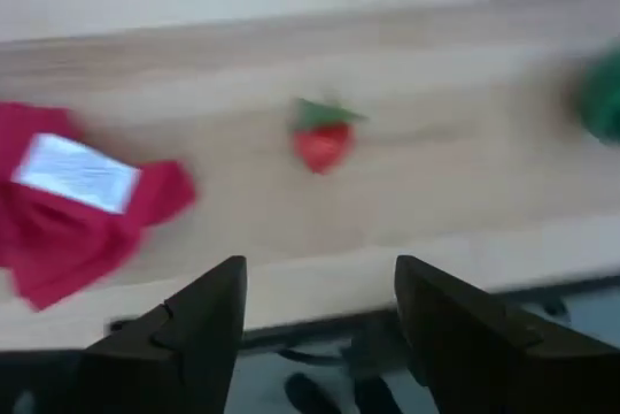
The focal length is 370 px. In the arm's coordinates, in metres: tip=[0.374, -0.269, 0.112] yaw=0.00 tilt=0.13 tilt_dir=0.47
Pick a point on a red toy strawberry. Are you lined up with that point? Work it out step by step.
Red toy strawberry: at (324, 127)
Going straight down, the gripper lands at: (285, 186)
Error right in the picture ≈ 0.017 m
Error up in the picture ≈ 0.036 m
Picture right, in the arm's axes = (cos(yaw), sin(yaw)) = (cos(0.00), sin(0.00)) = (1.000, 0.000)
Picture up, in the arm's axes = (-sin(yaw), cos(yaw)) = (0.000, 1.000)
Move = error right × picture right + error up × picture up = 0.017 × (1.000, 0.000) + 0.036 × (0.000, 1.000) = (0.017, 0.036) m
Target = tip + move = (0.374, -0.269) + (0.017, 0.036) = (0.391, -0.233) m
Length of the move = √(0.017² + 0.036²) = 0.040 m
Lined up (within 0.02 m)? 0.040 ≥ 0.02, so no
